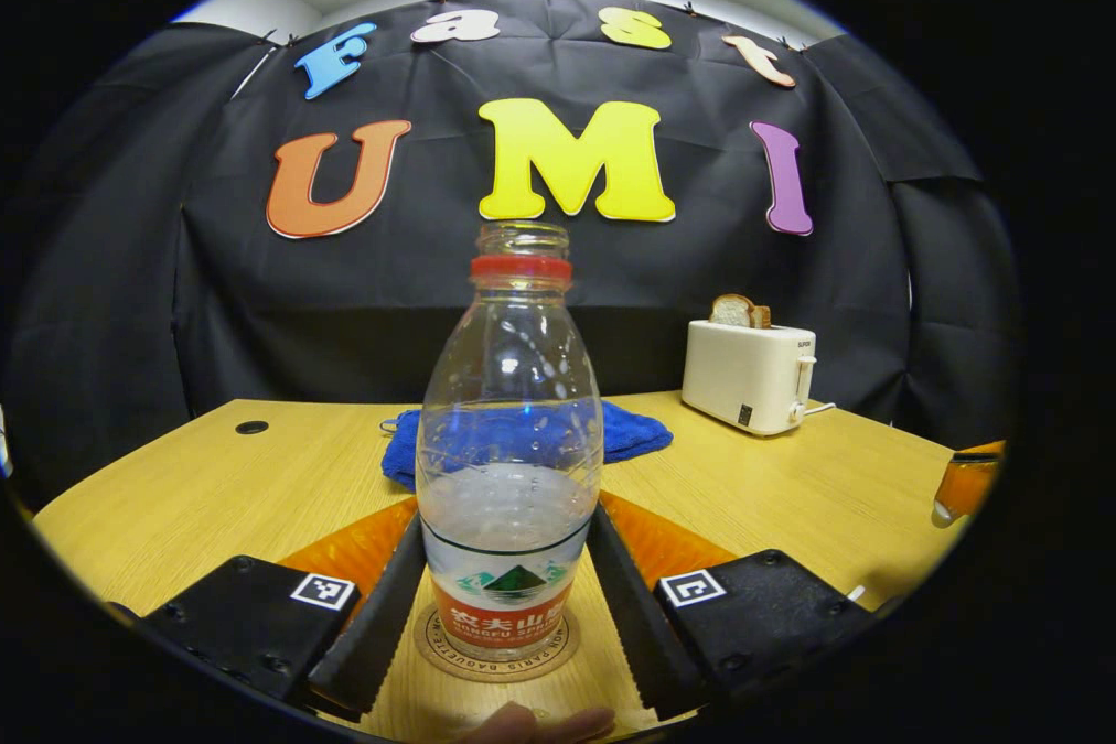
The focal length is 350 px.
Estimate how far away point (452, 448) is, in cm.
9.4
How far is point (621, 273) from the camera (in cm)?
52.0
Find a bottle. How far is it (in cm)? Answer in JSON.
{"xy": [508, 459], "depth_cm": 9.1}
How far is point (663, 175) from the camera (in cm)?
50.3
